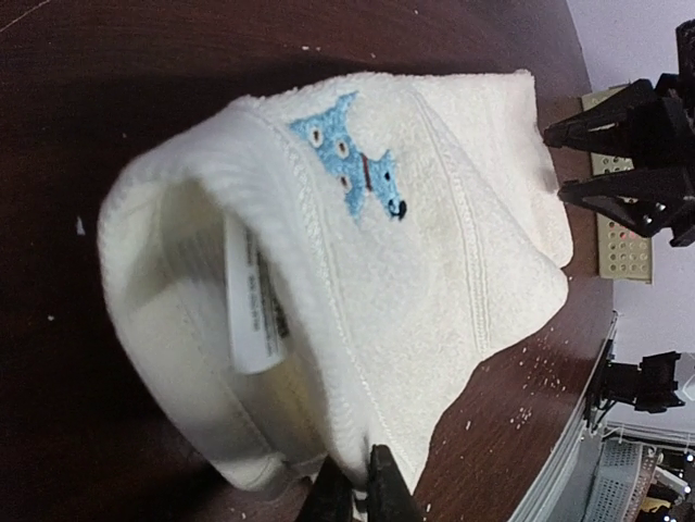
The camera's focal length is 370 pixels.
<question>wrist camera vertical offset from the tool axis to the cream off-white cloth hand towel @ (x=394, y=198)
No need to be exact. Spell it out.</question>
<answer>six centimetres up</answer>
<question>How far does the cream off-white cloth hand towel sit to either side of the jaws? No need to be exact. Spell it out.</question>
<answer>one centimetre to the right</answer>
